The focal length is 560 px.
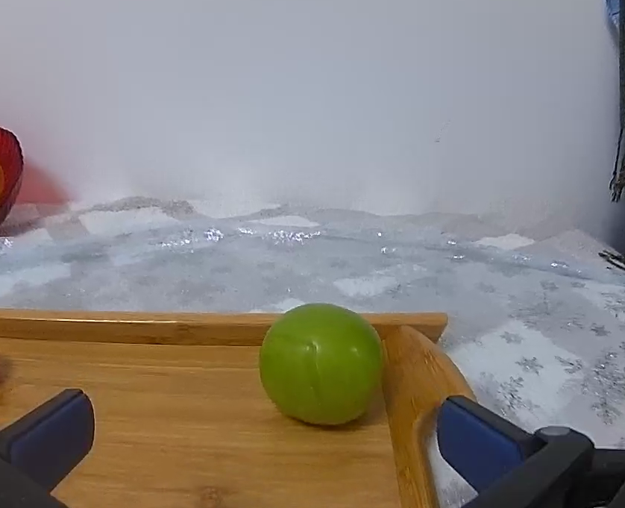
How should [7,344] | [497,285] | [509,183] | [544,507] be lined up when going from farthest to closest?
1. [509,183]
2. [497,285]
3. [7,344]
4. [544,507]

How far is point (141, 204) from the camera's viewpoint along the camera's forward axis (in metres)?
0.63

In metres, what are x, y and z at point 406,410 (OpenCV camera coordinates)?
(0.047, 0.077, 0.266)

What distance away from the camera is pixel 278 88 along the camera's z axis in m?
0.61

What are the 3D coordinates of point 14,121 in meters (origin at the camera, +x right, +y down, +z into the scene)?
(-0.380, -0.173, 0.628)

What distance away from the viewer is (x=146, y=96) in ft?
2.02

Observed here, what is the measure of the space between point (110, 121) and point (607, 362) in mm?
583

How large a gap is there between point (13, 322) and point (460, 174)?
0.51m

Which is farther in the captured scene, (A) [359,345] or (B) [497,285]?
(B) [497,285]

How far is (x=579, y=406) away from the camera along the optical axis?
0.29 meters

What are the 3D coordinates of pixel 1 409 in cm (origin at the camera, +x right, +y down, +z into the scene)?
(-17.1, 8.6, 26.4)

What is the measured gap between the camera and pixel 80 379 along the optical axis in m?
0.29

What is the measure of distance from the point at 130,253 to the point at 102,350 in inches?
6.80

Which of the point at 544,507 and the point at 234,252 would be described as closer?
the point at 544,507

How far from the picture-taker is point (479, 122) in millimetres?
621

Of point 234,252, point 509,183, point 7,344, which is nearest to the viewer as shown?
point 7,344

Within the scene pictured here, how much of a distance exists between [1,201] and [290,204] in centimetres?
33.2

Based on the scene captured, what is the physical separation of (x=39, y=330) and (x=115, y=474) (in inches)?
5.23

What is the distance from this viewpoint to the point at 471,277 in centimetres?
44.7

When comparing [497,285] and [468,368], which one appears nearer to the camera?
[468,368]

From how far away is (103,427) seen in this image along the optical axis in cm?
26.0

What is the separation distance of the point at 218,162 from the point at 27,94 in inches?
10.34

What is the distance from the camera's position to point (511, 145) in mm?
629
